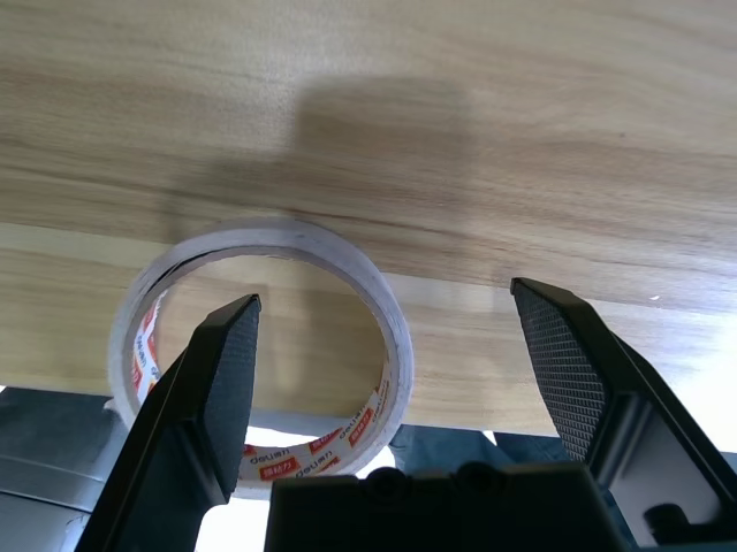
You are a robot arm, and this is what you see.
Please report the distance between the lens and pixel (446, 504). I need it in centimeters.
6.1 centimeters
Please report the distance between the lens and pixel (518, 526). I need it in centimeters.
5.8 centimeters
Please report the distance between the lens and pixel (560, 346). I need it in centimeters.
10.2 centimeters
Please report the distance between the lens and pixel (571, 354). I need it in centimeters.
9.5 centimeters
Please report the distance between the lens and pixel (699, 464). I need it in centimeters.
6.7 centimeters
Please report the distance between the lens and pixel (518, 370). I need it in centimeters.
17.5 centimeters
